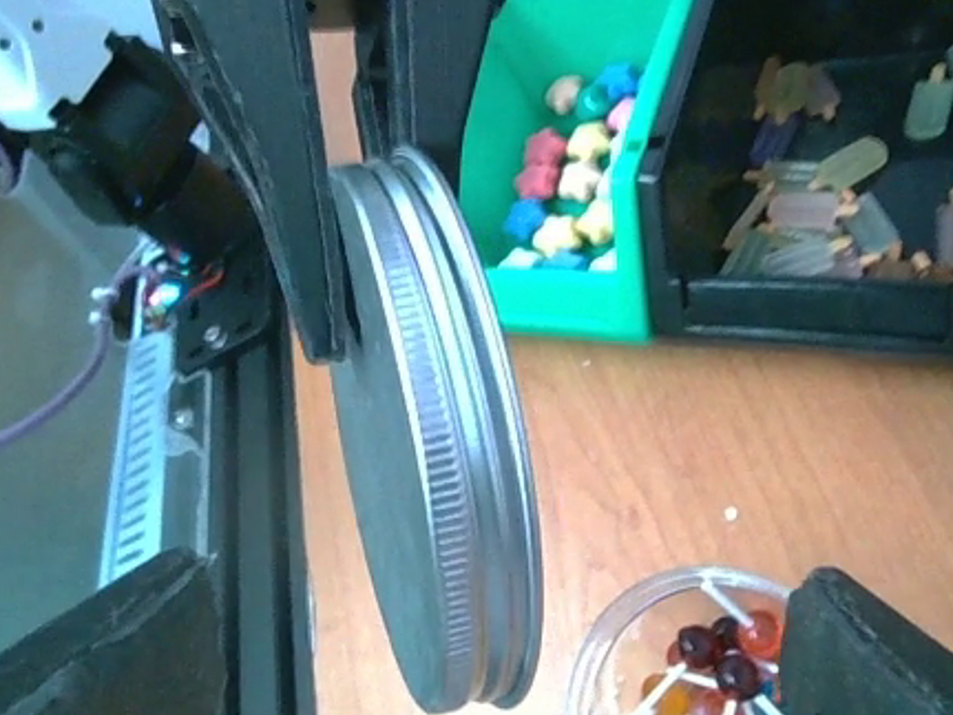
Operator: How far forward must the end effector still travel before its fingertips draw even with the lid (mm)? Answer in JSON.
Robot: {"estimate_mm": 14}
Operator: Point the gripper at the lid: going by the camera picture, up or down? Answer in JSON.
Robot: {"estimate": "up"}
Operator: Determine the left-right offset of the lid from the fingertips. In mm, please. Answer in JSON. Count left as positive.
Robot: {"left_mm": 10}
